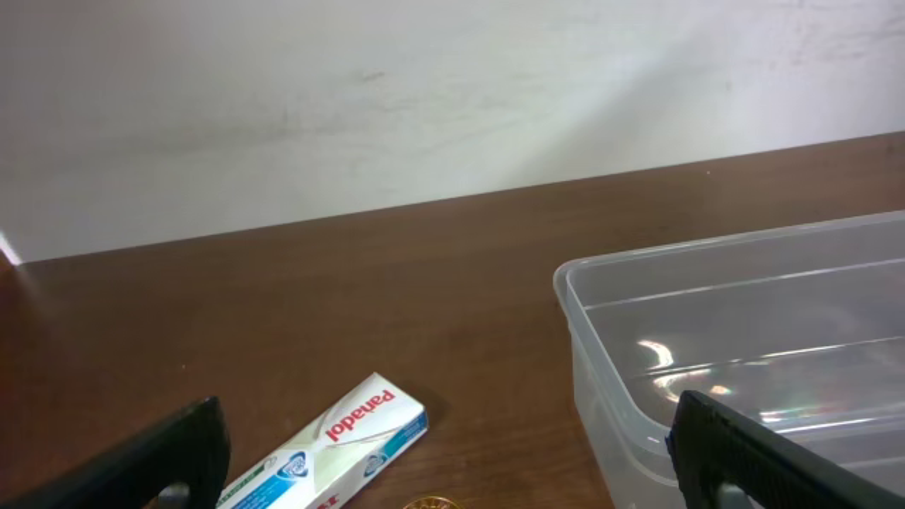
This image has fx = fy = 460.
| the box at (334, 457) distance along gripper axis | 11 cm. |
| left-right and up-down from the tool axis to the box at (334, 457) | Left by 7 cm, down by 14 cm. |
